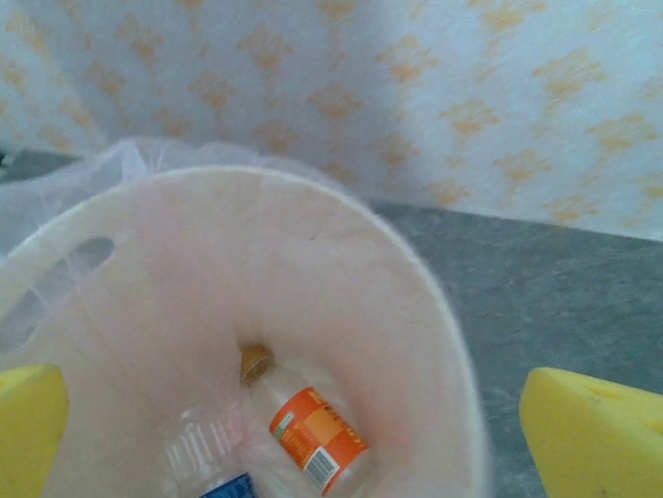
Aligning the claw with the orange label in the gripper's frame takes 0.5 inches right and 11.1 inches down.
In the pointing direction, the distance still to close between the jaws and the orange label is 8.7 inches.
